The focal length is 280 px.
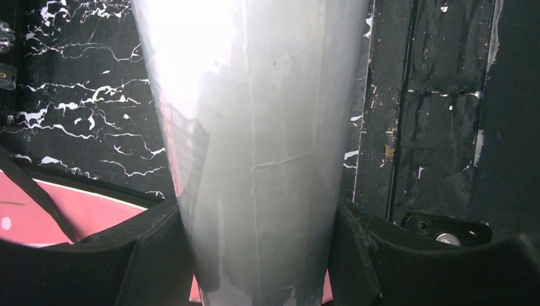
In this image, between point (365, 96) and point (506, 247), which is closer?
point (506, 247)

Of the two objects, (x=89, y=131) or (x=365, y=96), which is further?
(x=89, y=131)

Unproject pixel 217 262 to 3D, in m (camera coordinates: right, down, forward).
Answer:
(-0.015, 0.034, 0.089)

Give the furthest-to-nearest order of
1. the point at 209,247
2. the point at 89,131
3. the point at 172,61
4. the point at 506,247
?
1. the point at 89,131
2. the point at 209,247
3. the point at 172,61
4. the point at 506,247

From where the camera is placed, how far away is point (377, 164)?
10.47 inches

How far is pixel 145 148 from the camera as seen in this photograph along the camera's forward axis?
311 mm

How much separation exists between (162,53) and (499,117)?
287 millimetres

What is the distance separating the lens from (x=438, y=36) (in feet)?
0.822

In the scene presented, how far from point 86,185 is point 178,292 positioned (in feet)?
0.911

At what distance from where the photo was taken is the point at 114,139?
1.046 ft

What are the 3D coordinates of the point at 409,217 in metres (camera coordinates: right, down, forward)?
(0.135, 0.057, 0.257)

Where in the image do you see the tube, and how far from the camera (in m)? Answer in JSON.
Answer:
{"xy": [255, 159], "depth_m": 0.069}

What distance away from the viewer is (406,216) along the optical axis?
0.258m

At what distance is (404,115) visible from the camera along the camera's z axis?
0.850ft

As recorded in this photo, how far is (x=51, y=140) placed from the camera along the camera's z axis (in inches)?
13.31

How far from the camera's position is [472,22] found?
243 millimetres

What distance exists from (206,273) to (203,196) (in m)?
0.036

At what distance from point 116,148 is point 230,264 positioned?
0.285 m
